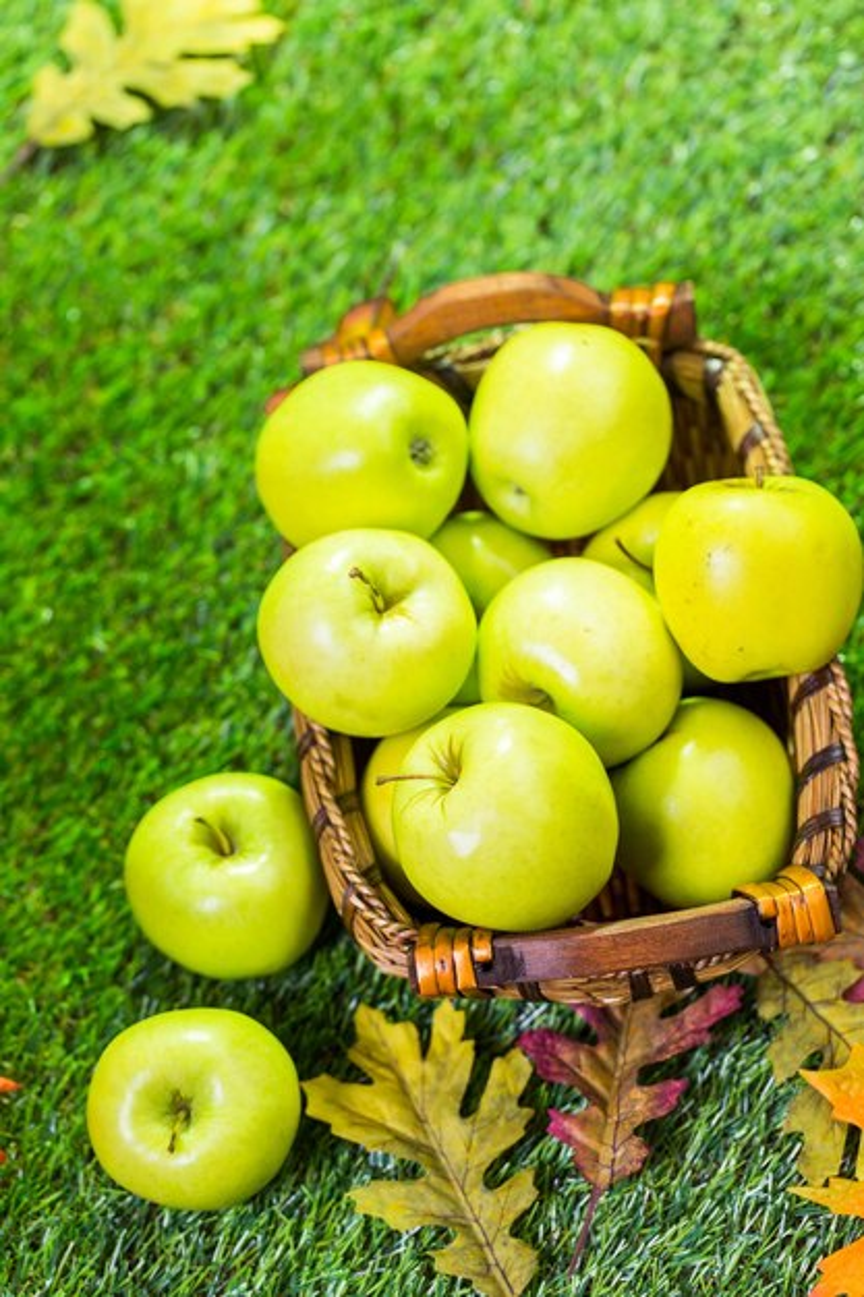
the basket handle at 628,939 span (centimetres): 14.0
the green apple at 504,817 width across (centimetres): 7.4
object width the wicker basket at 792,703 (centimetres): 19.1
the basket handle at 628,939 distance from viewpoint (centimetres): 76.6
